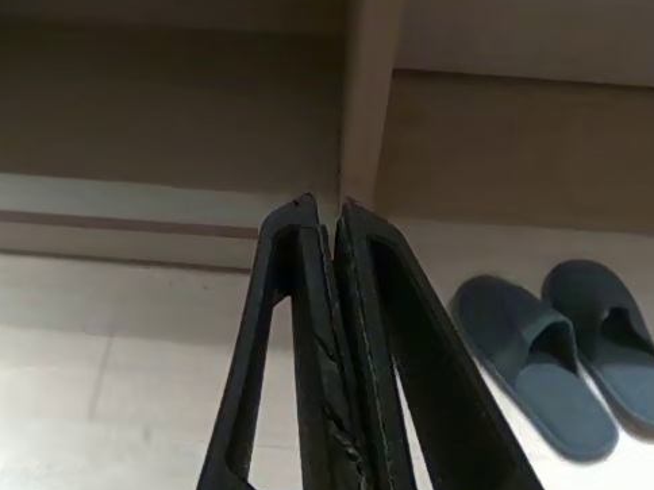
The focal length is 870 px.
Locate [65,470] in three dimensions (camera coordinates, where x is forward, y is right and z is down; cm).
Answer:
(86.6, -26.8, 23.0)

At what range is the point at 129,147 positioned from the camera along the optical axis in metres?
1.155

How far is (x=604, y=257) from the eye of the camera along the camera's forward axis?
1.180 m

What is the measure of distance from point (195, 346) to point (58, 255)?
0.763 feet

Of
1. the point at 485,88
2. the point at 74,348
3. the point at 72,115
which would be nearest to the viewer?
the point at 74,348

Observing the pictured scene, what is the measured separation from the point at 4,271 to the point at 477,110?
0.773 m

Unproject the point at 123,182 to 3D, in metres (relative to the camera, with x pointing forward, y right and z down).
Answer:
(1.100, -0.262, -0.080)

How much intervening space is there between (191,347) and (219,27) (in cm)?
60.9

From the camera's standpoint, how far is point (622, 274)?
3.795 ft

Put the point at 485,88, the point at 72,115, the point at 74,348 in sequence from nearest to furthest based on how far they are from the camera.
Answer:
the point at 74,348
the point at 72,115
the point at 485,88

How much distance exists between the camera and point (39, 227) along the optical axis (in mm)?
1063

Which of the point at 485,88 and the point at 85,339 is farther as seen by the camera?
the point at 485,88

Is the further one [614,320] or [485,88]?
[485,88]

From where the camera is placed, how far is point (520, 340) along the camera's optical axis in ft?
3.251

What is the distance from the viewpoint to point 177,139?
46.15 inches

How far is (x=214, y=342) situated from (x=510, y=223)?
46.0 cm

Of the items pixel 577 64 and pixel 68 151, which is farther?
pixel 577 64

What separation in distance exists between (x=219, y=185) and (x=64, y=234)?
20.6 cm

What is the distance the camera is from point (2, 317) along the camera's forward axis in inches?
39.51

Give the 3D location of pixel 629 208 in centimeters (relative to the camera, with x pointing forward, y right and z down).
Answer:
(125.6, 42.2, -5.2)

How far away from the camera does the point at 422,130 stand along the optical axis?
1.358m

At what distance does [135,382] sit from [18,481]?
6.56 inches

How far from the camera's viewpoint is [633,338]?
3.420ft
